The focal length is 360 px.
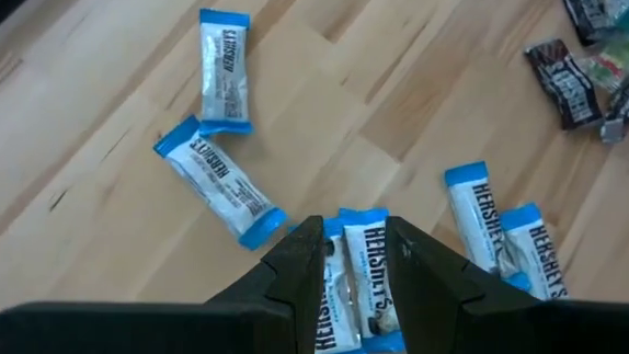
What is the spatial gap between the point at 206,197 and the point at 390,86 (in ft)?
0.499

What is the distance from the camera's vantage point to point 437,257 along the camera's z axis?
0.250ft

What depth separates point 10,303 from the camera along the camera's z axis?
21.6 cm

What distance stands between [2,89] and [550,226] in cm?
38.9

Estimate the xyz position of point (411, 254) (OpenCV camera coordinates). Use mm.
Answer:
(22, 18, 80)

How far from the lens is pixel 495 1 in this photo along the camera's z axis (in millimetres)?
281

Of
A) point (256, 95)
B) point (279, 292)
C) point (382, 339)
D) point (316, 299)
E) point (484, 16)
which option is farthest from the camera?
point (484, 16)

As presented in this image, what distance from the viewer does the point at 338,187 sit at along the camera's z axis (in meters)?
0.245

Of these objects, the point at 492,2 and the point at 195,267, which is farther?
the point at 492,2

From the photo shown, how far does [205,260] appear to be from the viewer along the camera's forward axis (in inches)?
9.05

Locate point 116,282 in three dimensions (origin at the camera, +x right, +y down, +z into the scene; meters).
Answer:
(-0.123, 0.065, 0.223)

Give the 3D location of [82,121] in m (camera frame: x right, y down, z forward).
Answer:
(-0.152, -0.037, 0.235)

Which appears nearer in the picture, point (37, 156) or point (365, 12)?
point (37, 156)

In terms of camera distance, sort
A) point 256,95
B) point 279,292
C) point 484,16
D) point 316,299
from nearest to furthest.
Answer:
point 279,292, point 316,299, point 256,95, point 484,16

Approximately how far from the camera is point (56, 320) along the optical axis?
0.035 m

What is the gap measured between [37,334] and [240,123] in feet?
0.671

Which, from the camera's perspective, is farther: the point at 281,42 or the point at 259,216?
the point at 281,42

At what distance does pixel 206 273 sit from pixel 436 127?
0.189 meters

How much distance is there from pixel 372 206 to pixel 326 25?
0.453 ft

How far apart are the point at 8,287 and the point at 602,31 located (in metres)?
0.463

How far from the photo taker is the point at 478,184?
0.801ft

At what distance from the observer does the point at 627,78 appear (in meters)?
0.266

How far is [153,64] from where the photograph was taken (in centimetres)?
24.6
